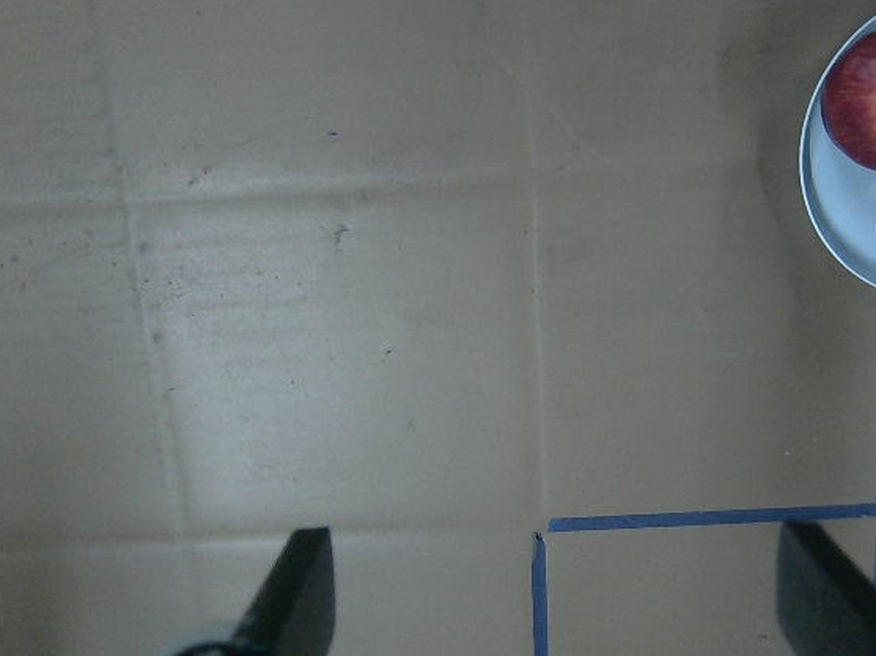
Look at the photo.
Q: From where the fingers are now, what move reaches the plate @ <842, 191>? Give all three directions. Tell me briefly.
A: Estimate: 19.2 centimeters right, 8.2 centimeters up and 28.8 centimeters forward.
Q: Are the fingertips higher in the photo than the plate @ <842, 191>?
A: No.
